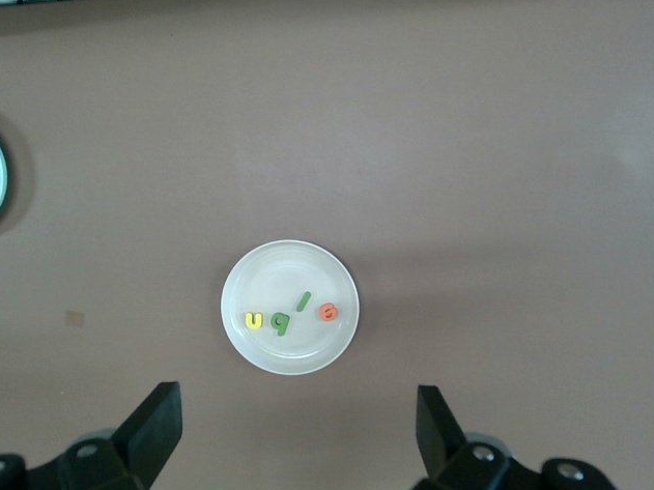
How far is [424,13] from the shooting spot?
0.55m

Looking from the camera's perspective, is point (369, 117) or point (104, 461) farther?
point (369, 117)

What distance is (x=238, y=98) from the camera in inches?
22.54

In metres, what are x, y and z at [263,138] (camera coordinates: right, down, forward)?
(-0.091, -0.153, 0.577)

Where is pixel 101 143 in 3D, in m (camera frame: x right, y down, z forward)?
(-0.332, -0.149, 0.588)

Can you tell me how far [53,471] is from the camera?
0.330ft

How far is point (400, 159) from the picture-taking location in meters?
0.57

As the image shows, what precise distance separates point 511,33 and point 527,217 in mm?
255

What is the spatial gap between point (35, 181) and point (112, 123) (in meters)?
0.15

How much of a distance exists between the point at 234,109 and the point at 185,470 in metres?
0.57

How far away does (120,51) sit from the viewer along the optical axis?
57.3cm

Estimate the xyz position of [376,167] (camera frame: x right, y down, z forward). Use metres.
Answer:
(0.071, -0.111, 0.574)

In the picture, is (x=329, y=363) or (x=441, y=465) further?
(x=329, y=363)

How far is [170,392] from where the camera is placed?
139 millimetres

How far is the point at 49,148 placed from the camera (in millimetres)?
591

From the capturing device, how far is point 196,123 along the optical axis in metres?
0.58

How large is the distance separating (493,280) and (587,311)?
0.477 feet

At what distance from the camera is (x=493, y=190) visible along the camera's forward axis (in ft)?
1.87

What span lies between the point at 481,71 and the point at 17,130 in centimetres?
67.8

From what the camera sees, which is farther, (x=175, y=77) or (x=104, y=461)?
(x=175, y=77)

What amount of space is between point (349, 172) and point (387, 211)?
7.8 centimetres
